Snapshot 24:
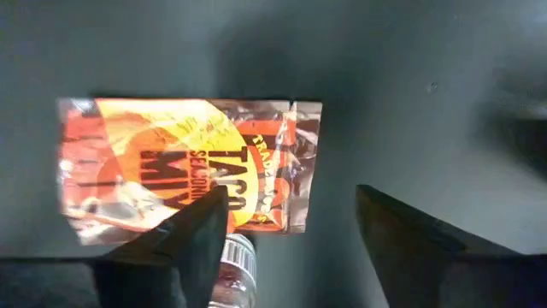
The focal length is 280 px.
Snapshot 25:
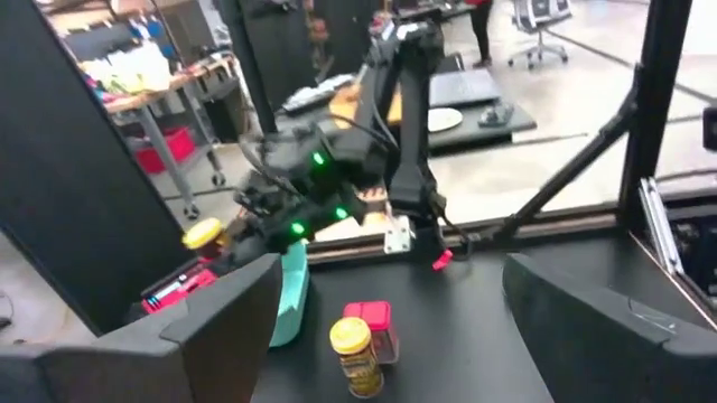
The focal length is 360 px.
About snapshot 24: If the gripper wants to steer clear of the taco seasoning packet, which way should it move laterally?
right

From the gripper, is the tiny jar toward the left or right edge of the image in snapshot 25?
left

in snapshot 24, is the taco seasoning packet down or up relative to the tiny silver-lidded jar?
up

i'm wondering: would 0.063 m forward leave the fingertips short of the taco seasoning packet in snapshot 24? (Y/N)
N

